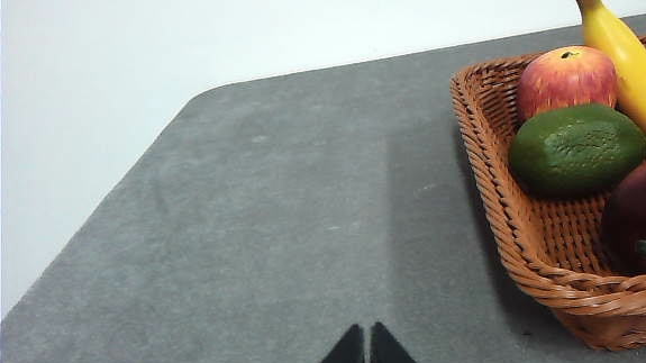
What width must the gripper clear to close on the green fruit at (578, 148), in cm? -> I'd say 5.6 cm.
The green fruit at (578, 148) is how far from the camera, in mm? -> It's 307 mm away.
